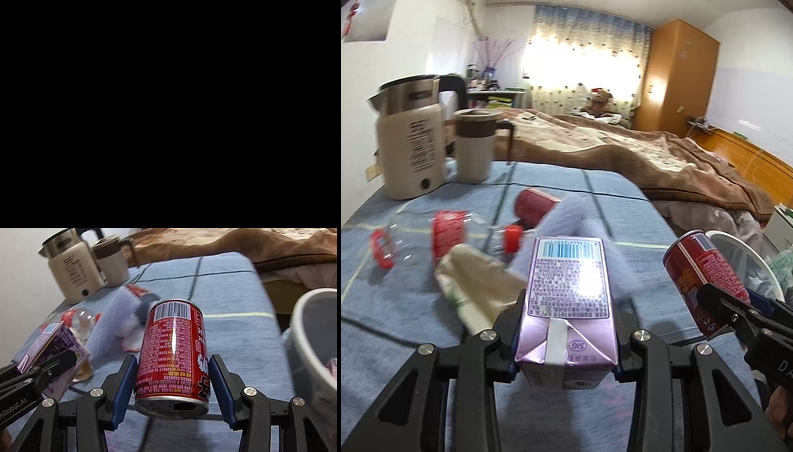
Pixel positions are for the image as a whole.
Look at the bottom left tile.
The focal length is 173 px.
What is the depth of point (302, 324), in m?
0.188
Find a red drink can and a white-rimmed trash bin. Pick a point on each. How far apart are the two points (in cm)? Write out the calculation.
Red drink can: at (173, 357), depth ≈ 9.8 cm
White-rimmed trash bin: at (302, 324), depth ≈ 18.9 cm
Difference in the image plane ≈ 18.0 cm
Depth difference = 18.9 - 9.8 = 9.1 cm
Total distance = √(difference in the image plane² + depth difference²) = √(18.0² + 9.1²) = 20.2 cm
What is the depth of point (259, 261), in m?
0.520
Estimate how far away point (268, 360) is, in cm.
17.2
